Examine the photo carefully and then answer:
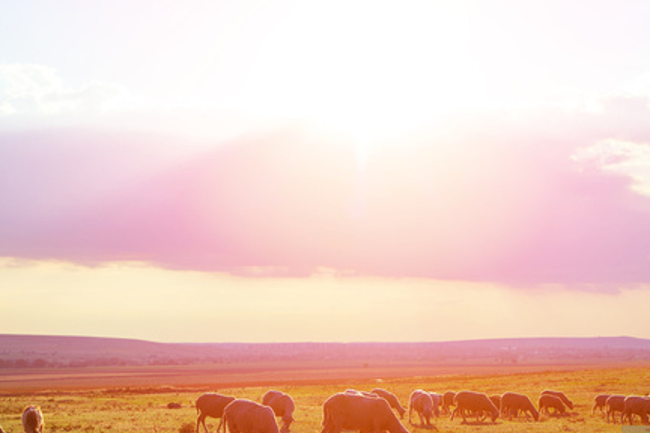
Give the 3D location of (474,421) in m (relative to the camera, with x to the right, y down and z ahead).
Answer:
(10.12, 13.90, 40.25)

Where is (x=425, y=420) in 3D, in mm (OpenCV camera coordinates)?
(6909, 14055, 41309)

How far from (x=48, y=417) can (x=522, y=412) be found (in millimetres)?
32987

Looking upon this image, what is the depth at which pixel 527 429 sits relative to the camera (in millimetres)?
33367

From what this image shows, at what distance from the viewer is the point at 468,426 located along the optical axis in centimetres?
3711

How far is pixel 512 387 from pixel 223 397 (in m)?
49.1

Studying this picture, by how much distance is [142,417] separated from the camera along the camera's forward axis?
41770 mm

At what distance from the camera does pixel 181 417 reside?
42340 millimetres

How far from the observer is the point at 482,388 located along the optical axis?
73.7 m

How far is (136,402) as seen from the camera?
2349 inches

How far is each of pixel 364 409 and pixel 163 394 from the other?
5672 cm

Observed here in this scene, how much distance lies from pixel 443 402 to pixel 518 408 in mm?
7807

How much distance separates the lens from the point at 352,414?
2450 centimetres

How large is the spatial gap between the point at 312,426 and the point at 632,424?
1876 cm

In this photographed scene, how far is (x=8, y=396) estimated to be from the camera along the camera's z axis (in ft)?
251

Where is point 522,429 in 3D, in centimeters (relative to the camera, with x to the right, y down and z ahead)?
(1120, 1208, 3348)

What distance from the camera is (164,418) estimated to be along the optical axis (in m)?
40.8
